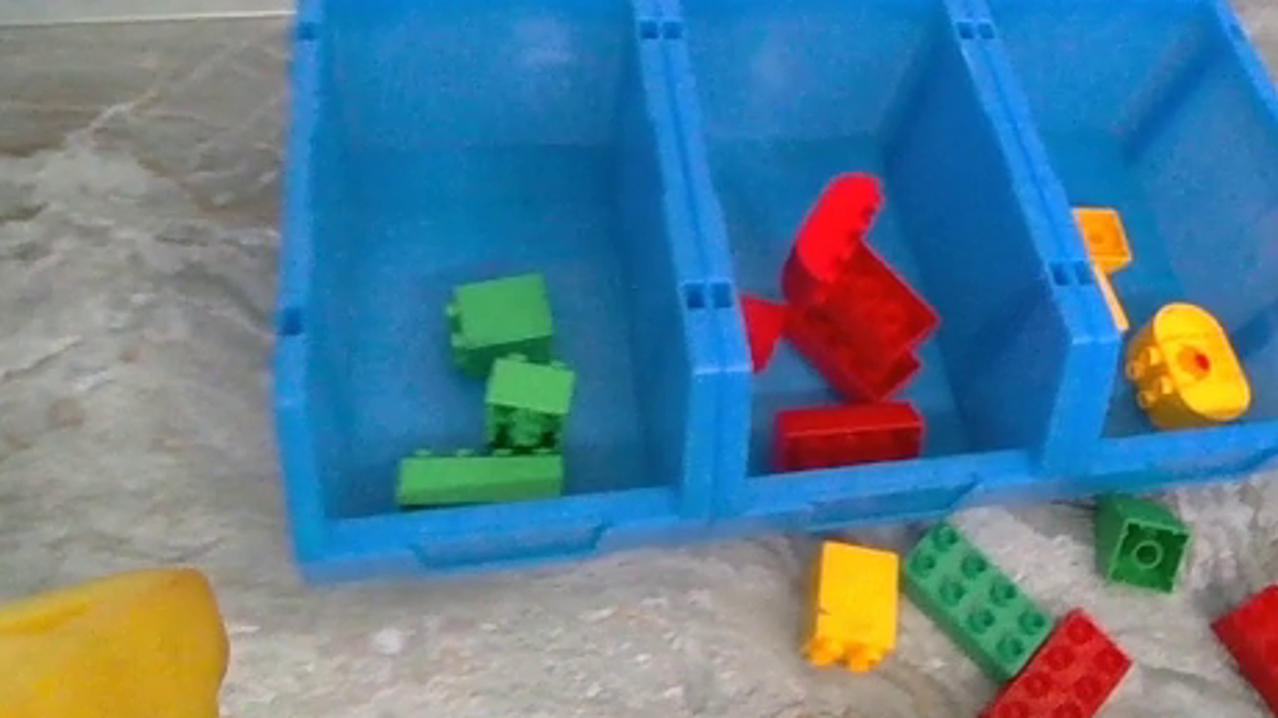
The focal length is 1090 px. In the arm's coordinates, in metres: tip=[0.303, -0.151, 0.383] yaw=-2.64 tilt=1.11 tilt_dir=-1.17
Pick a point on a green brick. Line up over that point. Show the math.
Green brick: pixel (955, 583)
Where the gripper would land: below the picture
Offset right in the picture ≈ 0.156 m
Offset up in the picture ≈ 0.128 m
Picture right, in the arm's axes = (cos(yaw), sin(yaw)) = (cos(-2.64), sin(-2.64)) = (-0.877, -0.481)
Picture up, in the arm's axes = (-sin(yaw), cos(yaw)) = (0.481, -0.877)
Move = offset right × picture right + offset up × picture up = 0.156 × (-0.877, -0.481) + 0.128 × (0.481, -0.877) = (-0.075, -0.187) m
Goal = tip + move = (0.303, -0.151) + (-0.075, -0.187) = (0.228, -0.338) m
Distance to move = √((-0.075)² + (-0.187)²) = 0.201 m
Lined up to begin with (within 0.02 m)? 0.201 ≥ 0.02, so no
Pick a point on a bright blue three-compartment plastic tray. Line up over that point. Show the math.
Bright blue three-compartment plastic tray: pixel (627, 139)
Where the gripper would land: below the picture
Offset right in the picture ≈ -0.002 m
Offset up in the picture ≈ 0.313 m
Picture right, in the arm's axes = (cos(yaw), sin(yaw)) = (cos(-2.64), sin(-2.64)) = (-0.877, -0.481)
Picture up, in the arm's axes = (-sin(yaw), cos(yaw)) = (0.481, -0.877)
Move = offset right × picture right + offset up × picture up = -0.002 × (-0.877, -0.481) + 0.313 × (0.481, -0.877) = (0.152, -0.274) m
Goal = tip + move = (0.303, -0.151) + (0.152, -0.274) = (0.455, -0.425) m
Distance to move = √(0.152² + (-0.274)²) = 0.313 m
Lined up to begin with (within 0.02 m)? 0.313 ≥ 0.02, so no
